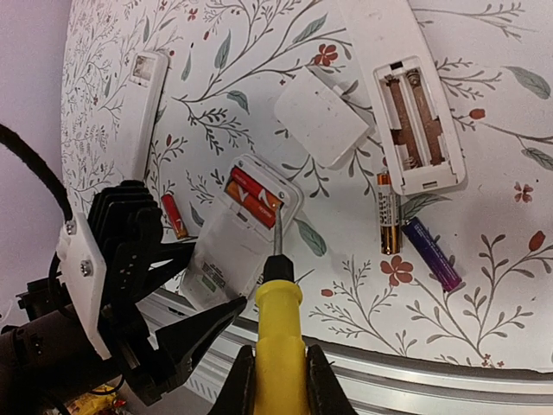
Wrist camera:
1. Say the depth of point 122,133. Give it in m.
0.276 meters
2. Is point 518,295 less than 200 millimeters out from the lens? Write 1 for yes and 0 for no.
1
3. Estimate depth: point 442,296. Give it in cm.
13.9 centimeters
